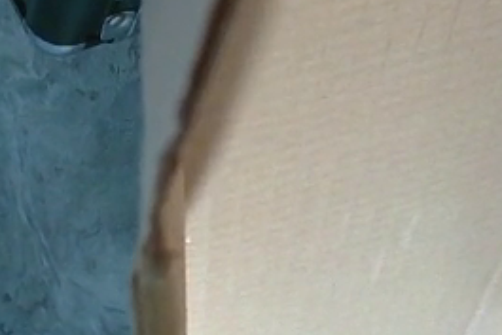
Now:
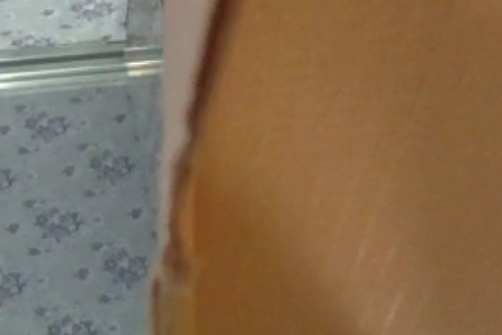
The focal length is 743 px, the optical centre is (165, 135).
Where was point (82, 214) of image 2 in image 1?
out of view
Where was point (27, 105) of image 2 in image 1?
out of view
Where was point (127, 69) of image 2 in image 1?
out of view
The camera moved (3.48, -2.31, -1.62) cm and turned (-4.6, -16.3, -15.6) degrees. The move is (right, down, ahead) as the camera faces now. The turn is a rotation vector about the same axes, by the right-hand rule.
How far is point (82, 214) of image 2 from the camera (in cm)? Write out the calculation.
Same point in image 1: out of view, so can't triangulate
Depth: about 78.9 cm
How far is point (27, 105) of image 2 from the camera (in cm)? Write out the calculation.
Same point in image 1: out of view, so can't triangulate
Depth: about 83.9 cm
